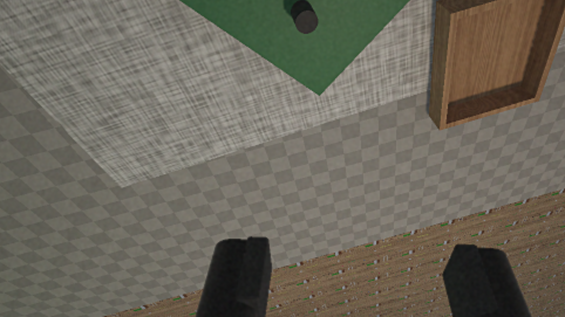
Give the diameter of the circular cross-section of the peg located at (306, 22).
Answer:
0.7 inches
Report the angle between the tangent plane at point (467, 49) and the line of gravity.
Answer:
90°
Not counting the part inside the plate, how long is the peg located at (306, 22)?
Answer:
0.9 inches
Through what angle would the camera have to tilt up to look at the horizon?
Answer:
46°
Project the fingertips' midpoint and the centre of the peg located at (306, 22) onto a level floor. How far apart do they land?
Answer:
2.5 inches
